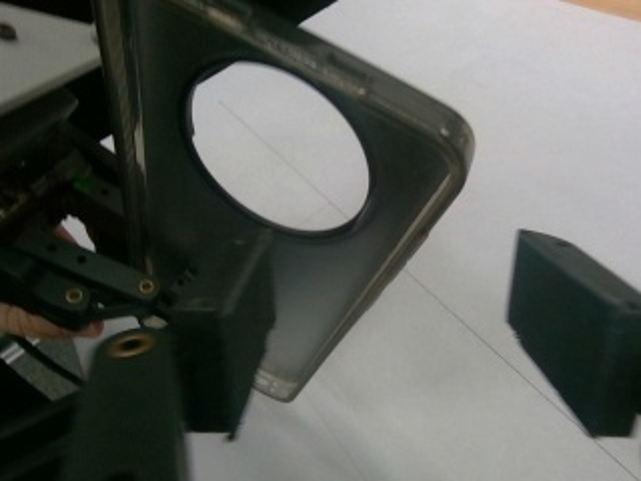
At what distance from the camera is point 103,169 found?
0.179m

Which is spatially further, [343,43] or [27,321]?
[343,43]

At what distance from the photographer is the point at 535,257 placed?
86mm

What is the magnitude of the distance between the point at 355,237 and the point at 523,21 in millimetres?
379

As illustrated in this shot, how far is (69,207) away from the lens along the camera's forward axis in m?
0.171

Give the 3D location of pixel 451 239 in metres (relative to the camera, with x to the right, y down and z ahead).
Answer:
(0.084, -0.001, 0.274)

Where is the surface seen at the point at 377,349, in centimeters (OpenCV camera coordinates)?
(3.3, 6.2, 24.5)

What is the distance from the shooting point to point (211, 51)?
0.098 metres

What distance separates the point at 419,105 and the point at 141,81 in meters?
0.070

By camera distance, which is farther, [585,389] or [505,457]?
[505,457]

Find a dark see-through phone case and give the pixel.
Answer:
[329, 191]

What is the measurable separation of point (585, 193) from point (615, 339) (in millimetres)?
239

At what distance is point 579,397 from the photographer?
7.4 cm

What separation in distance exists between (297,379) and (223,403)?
131 millimetres

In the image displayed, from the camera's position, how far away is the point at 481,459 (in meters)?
0.198

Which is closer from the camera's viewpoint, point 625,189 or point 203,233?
point 203,233

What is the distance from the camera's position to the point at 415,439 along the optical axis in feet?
0.693

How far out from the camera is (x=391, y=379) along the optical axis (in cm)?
23.2

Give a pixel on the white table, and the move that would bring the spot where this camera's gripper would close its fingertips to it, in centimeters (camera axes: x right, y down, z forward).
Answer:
[571, 131], offset (16.3, -8.4, 18.6)
